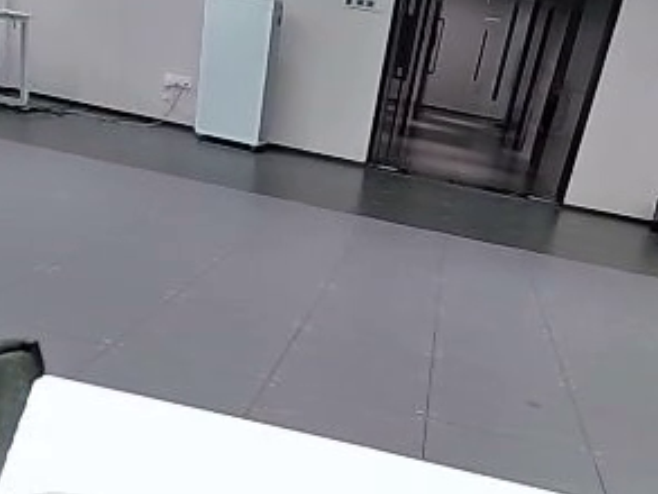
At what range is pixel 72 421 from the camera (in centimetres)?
42.7

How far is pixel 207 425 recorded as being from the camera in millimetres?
443

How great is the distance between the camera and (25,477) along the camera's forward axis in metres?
0.371

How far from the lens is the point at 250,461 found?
413 millimetres

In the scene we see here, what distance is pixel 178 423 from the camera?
44.1cm
